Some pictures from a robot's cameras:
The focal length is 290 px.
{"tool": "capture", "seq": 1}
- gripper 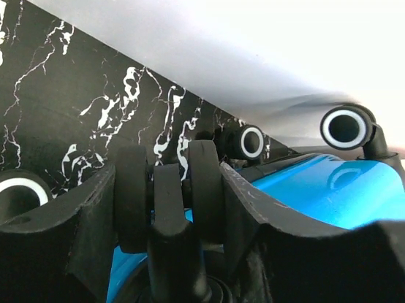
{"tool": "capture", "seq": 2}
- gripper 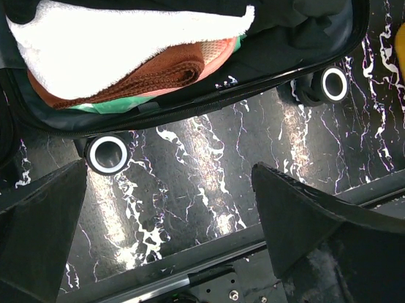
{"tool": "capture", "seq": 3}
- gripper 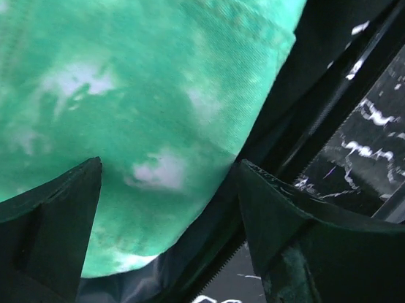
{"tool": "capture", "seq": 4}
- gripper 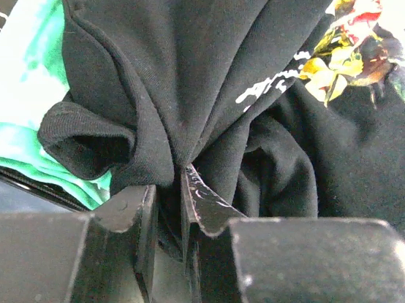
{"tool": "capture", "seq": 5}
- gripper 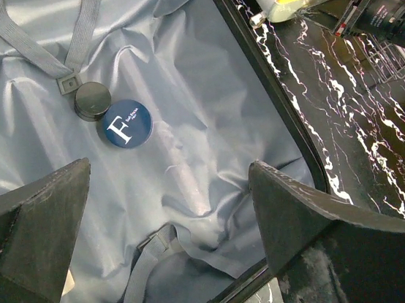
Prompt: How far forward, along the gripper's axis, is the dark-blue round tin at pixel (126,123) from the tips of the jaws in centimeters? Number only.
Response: 16.1

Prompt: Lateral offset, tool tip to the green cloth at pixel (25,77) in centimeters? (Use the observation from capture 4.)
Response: left by 7.7

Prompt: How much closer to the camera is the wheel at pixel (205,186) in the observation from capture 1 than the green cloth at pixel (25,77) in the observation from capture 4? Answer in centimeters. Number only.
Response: 3.2

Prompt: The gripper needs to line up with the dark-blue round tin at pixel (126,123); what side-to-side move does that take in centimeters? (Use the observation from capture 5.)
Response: left by 5.8

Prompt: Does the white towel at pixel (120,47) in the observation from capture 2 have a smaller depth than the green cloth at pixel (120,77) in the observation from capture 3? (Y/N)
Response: N

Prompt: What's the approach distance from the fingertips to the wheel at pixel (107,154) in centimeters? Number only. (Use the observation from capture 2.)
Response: 12.8

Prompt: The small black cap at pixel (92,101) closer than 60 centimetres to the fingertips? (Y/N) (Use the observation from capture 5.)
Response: Y

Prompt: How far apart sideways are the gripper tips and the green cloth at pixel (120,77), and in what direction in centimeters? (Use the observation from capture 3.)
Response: left by 2.2

